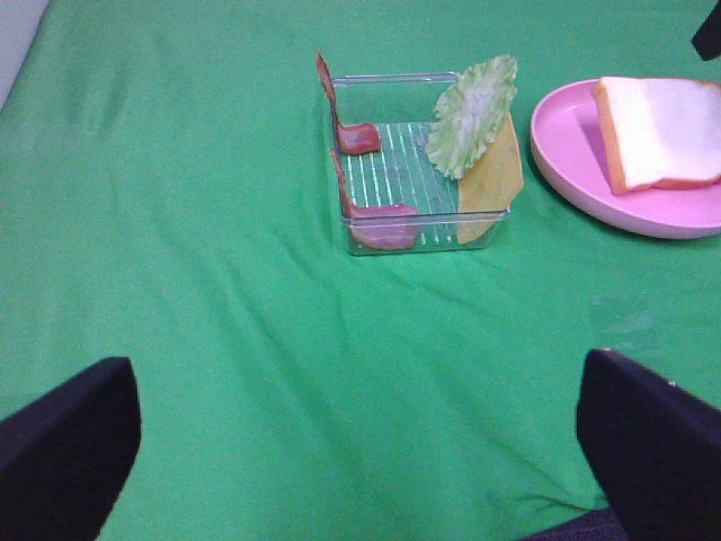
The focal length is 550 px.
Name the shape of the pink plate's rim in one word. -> Round
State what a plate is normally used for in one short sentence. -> It is used for holding or serving food.
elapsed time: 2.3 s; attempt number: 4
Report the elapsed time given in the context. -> 2.3 seconds
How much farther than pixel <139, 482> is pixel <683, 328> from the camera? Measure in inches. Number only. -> 3.4
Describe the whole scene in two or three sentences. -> A clear container holding a leafy lettuce piece, a yellowish slice and some reddish items sits on a green cloth. To its right is a pink plate with white bread on it. Dark gripper fingers show at the lower left and lower right edges.
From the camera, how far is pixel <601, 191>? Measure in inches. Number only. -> 20.0
